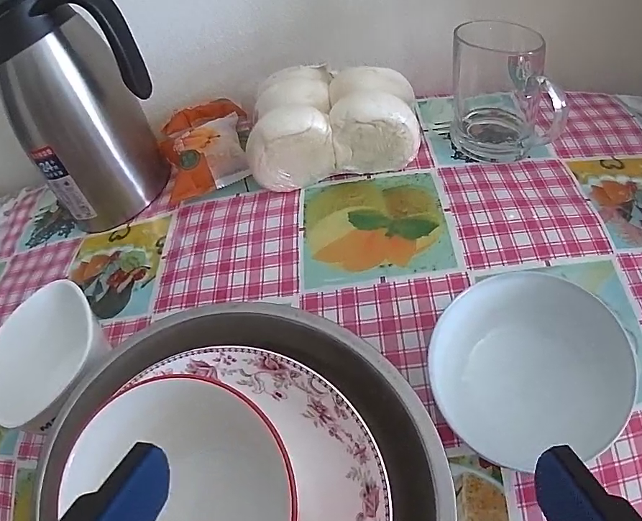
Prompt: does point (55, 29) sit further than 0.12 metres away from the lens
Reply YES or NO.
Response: YES

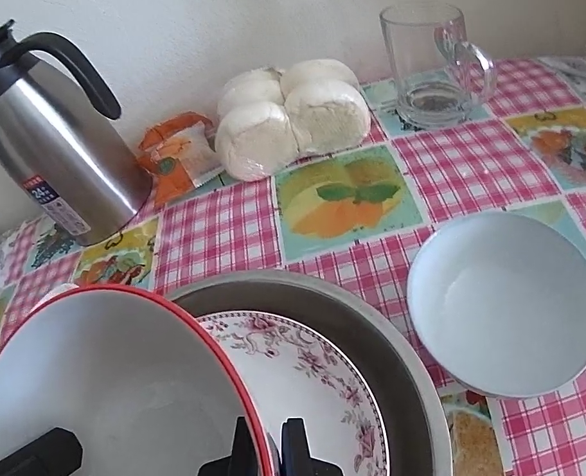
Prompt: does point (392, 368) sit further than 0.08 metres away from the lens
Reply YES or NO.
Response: YES

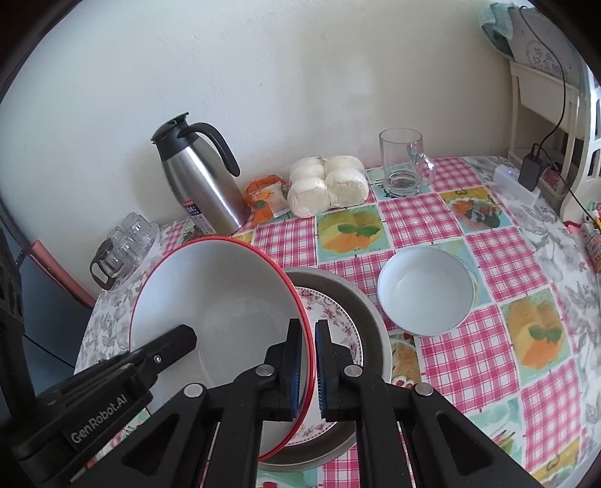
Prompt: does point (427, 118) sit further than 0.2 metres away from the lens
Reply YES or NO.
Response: YES

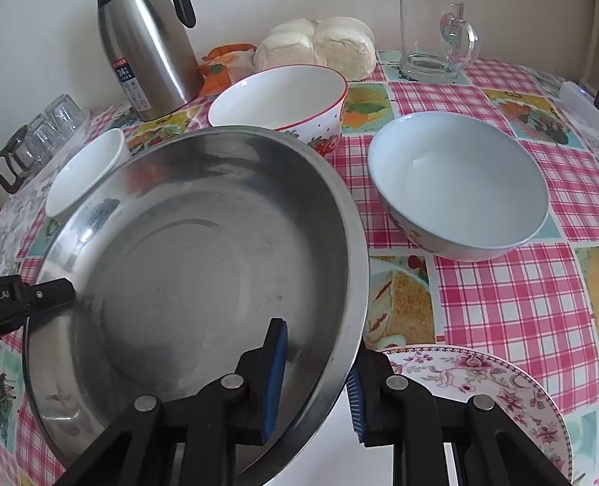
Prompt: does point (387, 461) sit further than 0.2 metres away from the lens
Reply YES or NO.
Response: NO

